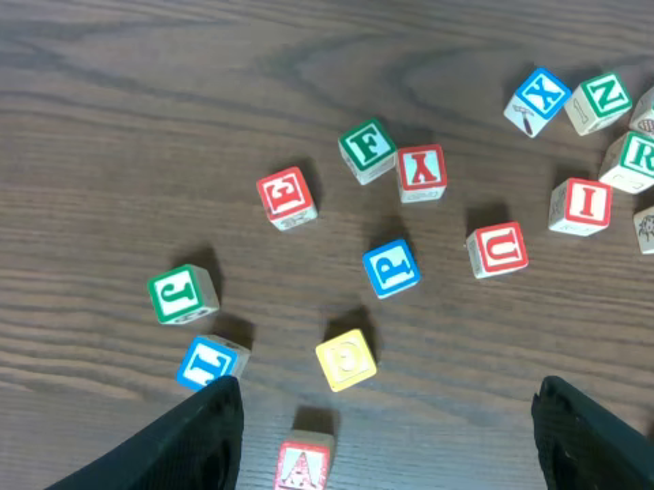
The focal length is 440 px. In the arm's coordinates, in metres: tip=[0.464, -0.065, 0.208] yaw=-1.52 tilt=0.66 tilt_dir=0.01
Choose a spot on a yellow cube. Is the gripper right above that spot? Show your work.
Yellow cube: pixel (344, 353)
Going straight down, the gripper lands at: (371, 360)
Gap right in the image ≈ -0.017 m
Gap up in the image ≈ 0.004 m
Image right, in the arm's axes = (cos(yaw), sin(yaw)) = (cos(-1.52), sin(-1.52)) = (0.051, -0.999)
Image up, in the arm's axes = (-sin(yaw), cos(yaw)) = (0.999, 0.051)
Move = gap right × image right + gap up × image up = -0.017 × (0.051, -0.999) + 0.004 × (0.999, 0.051) = (0.003, 0.017) m
Goal = tip + move = (0.464, -0.065) + (0.003, 0.017) = (0.467, -0.048) m
Distance to move = √(0.003² + 0.017²) = 0.017 m
Lined up (within 0.02 m)? 0.017 < 0.02, so yes
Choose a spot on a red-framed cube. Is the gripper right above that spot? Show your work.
Red-framed cube: pixel (282, 189)
Going straight down, the gripper lands at: (371, 360)
Gap right in the image ≈ -0.060 m
Gap up in the image ≈ 0.109 m
Image right, in the arm's axes = (cos(yaw), sin(yaw)) = (cos(-1.52), sin(-1.52)) = (0.051, -0.999)
Image up, in the arm's axes = (-sin(yaw), cos(yaw)) = (0.999, 0.051)
Move = gap right × image right + gap up × image up = -0.060 × (0.051, -0.999) + 0.109 × (0.999, 0.051) = (0.106, 0.065) m
Goal = tip + move = (0.464, -0.065) + (0.106, 0.065) = (0.570, 0.000) m
Distance to move = √(0.106² + 0.065²) = 0.124 m
Lined up (within 0.02 m)? 0.124 ≥ 0.02, so no
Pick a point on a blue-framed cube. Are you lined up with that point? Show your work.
Blue-framed cube: pixel (388, 260)
Going straight down, the gripper lands at: (371, 360)
Gap right in the image ≈ 0.010 m
Gap up in the image ≈ 0.063 m
Image right, in the arm's axes = (cos(yaw), sin(yaw)) = (cos(-1.52), sin(-1.52)) = (0.051, -0.999)
Image up, in the arm's axes = (-sin(yaw), cos(yaw)) = (0.999, 0.051)
Move = gap right × image right + gap up × image up = 0.010 × (0.051, -0.999) + 0.063 × (0.999, 0.051) = (0.063, -0.007) m
Goal = tip + move = (0.464, -0.065) + (0.063, -0.007) = (0.527, -0.072) m
Distance to move = √(0.063² + (-0.007)²) = 0.063 m
Lined up (within 0.02 m)? 0.063 ≥ 0.02, so no
